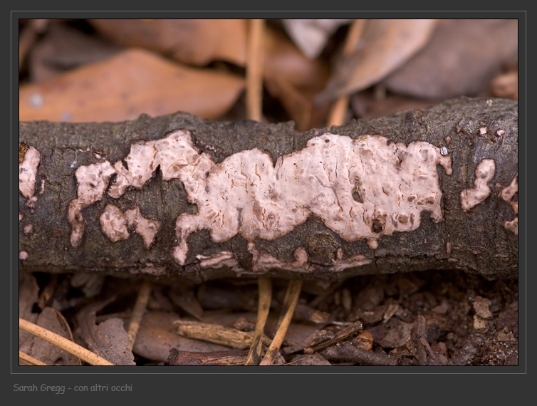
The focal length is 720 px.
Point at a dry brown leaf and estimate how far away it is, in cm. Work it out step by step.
Location: (129, 92)
Opposite edges: (21, 98), (243, 83)
Size in the image = sqrt((243 - 21)^2 + (98 - 83)^2) = 223 px
True size ≈ 4.2 cm
Depth = focal length * true size / size in the image = 720 * 4.2 / 223 = 13.6 cm
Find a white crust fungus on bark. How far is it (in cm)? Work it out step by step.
Location: (283, 190)
Opposite edges: (72, 201), (439, 190)
Size in the image = sqrt((439 - 72)^2 + (201 - 190)^2) = 367 px
True size ≈ 5.2 cm
Depth = focal length * true size / size in the image = 720 * 5.2 / 367 = 10.2 cm
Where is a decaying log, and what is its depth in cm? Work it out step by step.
Location: (272, 194)
Opposite edges: (19, 201), (514, 190)
Size in the image = sqrt((514 - 19)^2 + (201 - 190)^2) = 495 px
True size ≈ 7.1 cm
Depth = focal length * true size / size in the image = 720 * 7.1 / 495 = 10.3 cm
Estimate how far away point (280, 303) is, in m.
0.116
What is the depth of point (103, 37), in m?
0.145
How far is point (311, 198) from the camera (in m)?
0.102
